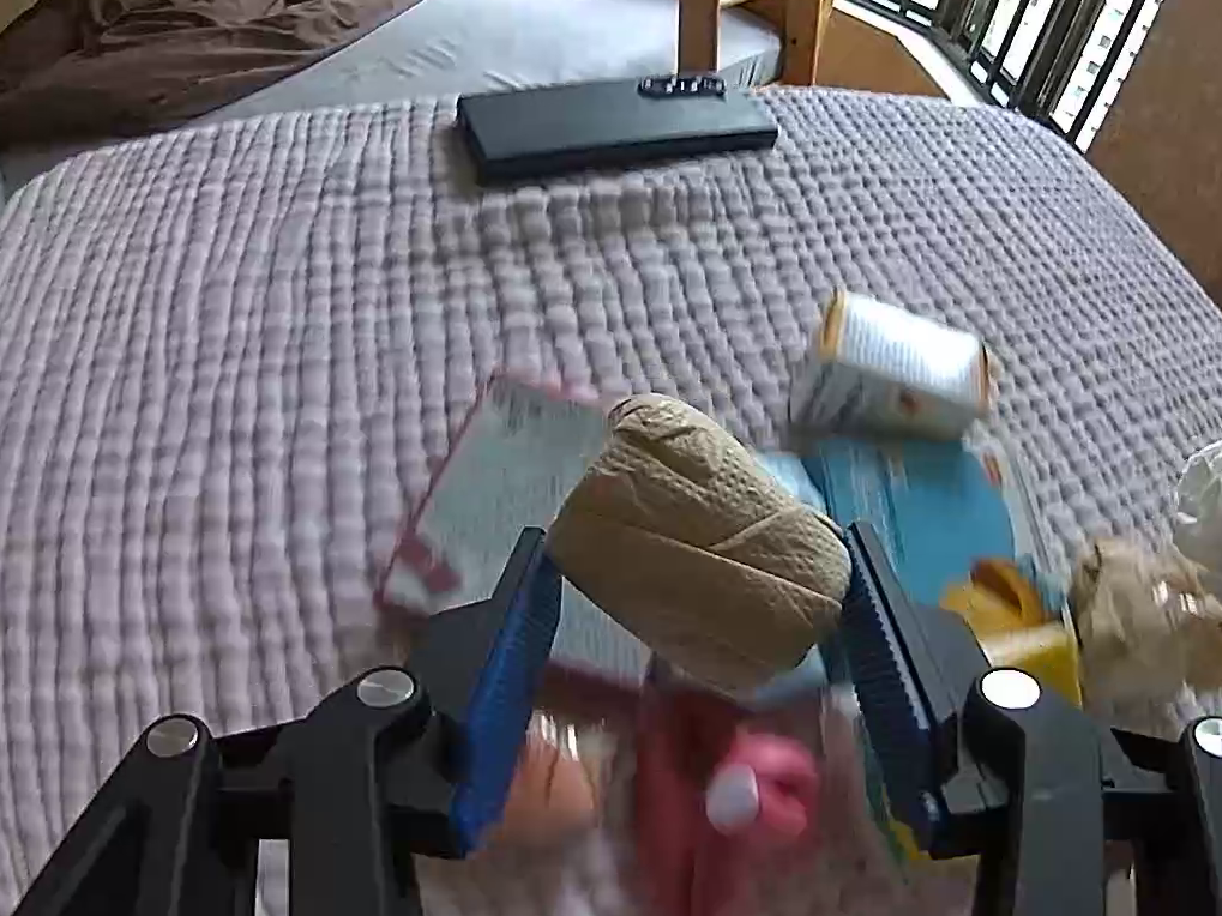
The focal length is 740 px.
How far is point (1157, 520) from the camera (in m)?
0.271
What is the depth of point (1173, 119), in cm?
101.8
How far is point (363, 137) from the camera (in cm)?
33.5
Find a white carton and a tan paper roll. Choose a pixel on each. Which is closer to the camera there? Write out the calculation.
White carton: at (896, 368), depth ~ 23.9 cm
Tan paper roll: at (698, 542), depth ~ 10.1 cm
Compare the depths: 10.1 < 23.9
Closer to the camera: tan paper roll
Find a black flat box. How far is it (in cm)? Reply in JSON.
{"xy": [614, 134], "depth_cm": 34.2}
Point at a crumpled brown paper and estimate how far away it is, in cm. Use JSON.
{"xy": [1142, 614], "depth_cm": 18.8}
